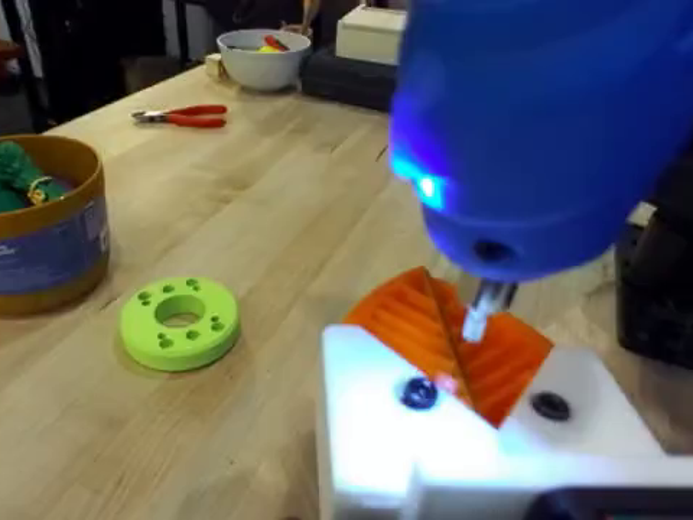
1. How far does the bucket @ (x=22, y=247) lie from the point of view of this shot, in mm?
The bucket @ (x=22, y=247) sits 351 mm from the camera.
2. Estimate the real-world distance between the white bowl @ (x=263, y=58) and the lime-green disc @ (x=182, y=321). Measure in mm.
The 3D distance between the white bowl @ (x=263, y=58) and the lime-green disc @ (x=182, y=321) comes to 534 mm.
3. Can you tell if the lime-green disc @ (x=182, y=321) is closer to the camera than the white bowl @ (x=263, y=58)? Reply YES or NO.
YES
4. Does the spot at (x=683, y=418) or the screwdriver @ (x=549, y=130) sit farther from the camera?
Comparing the screwdriver @ (x=549, y=130) and the spot at (x=683, y=418), the more distant object is the spot at (x=683, y=418).
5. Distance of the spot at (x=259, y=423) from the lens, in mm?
In this image, the depth of the spot at (x=259, y=423) is roughly 336 mm.
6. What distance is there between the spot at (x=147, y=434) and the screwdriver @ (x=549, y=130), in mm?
The distance from the spot at (x=147, y=434) to the screwdriver @ (x=549, y=130) is 319 mm.
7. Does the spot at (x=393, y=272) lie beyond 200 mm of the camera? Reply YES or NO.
YES
